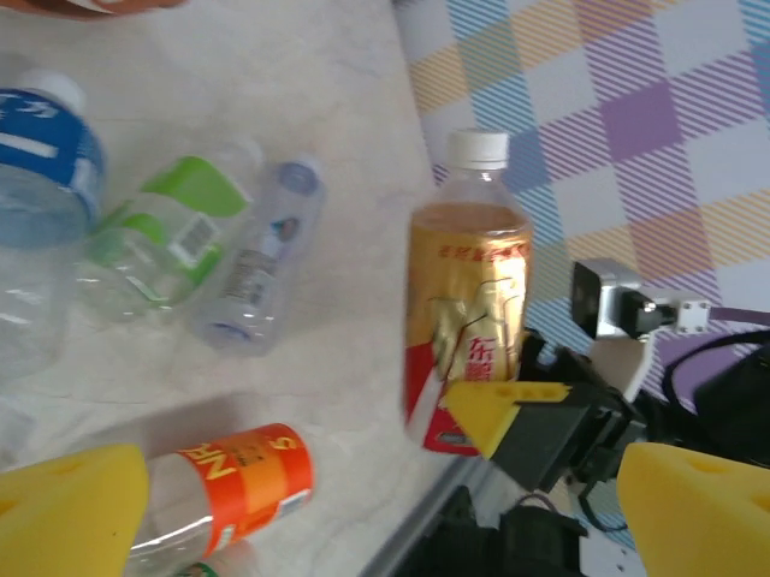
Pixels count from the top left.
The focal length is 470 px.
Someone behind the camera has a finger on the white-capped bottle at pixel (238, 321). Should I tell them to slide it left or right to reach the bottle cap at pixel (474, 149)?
right
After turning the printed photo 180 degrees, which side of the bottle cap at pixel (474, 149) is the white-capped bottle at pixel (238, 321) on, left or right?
right
